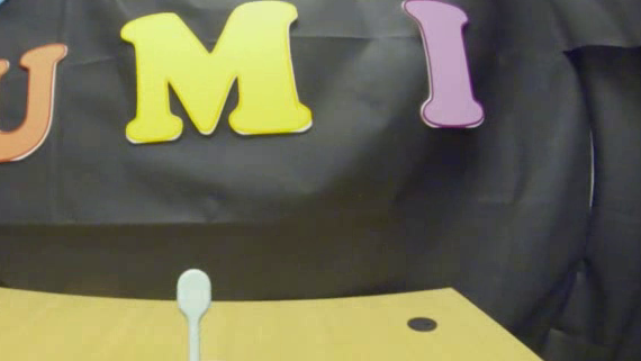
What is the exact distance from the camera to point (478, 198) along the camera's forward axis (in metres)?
0.761

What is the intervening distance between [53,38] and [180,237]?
23.48 inches

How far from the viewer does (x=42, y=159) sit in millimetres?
608

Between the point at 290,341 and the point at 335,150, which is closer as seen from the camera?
the point at 290,341

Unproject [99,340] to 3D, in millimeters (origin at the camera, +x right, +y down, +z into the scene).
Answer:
(-327, 277, 443)

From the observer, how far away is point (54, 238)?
59.8 centimetres

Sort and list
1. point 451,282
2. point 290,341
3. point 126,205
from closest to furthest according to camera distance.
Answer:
1. point 290,341
2. point 126,205
3. point 451,282

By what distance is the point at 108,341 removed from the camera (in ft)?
1.464

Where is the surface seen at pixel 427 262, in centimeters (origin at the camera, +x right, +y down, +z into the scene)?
(23.5, 17.8, 74.6)

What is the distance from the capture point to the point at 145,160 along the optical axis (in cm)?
64.1

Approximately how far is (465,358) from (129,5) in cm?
94.9

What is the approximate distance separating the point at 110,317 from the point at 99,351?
125 mm

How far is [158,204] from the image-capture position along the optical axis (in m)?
0.637

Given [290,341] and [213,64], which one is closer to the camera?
[290,341]

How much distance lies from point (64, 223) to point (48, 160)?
6.25 inches

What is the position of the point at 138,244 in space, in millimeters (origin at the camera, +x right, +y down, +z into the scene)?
(-340, 133, 630)

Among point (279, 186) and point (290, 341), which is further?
point (279, 186)

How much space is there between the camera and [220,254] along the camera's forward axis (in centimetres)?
66.2

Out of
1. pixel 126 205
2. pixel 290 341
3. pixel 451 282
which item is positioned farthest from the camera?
pixel 451 282

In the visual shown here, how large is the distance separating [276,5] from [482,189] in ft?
1.940

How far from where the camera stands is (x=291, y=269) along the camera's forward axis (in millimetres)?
693

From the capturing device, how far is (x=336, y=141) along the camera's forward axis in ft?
2.277

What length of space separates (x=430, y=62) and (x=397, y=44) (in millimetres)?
76
